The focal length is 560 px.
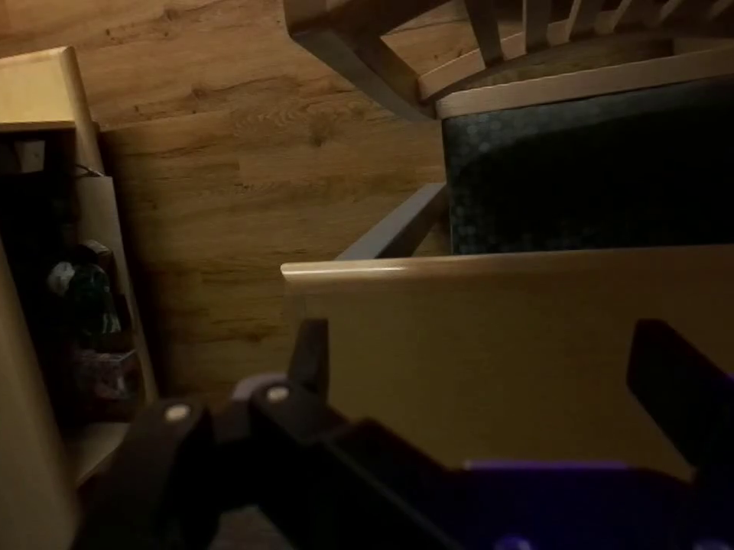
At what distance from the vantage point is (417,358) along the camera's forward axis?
1.704ft

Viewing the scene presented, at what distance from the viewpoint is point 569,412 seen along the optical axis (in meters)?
0.499

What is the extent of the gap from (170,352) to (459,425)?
1.161 m

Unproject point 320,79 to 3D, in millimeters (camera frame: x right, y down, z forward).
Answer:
(-100, -426, 1222)

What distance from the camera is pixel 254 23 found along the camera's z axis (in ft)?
4.014

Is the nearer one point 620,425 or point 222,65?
point 620,425

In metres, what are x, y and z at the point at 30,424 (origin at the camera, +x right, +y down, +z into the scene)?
(-0.656, 0.292, 1.101)

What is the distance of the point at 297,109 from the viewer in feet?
4.107

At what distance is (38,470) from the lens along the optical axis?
1.127 meters

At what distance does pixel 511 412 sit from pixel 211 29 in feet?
3.628

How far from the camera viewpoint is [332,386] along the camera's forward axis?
548 mm

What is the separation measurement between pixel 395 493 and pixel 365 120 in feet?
3.941

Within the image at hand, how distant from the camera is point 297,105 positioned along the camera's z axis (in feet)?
4.100

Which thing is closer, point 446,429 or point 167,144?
point 446,429

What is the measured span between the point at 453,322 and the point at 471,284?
40 millimetres

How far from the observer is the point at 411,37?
1.131 m

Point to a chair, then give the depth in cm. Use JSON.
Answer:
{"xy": [596, 154], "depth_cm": 69.4}

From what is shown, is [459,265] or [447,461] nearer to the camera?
[459,265]
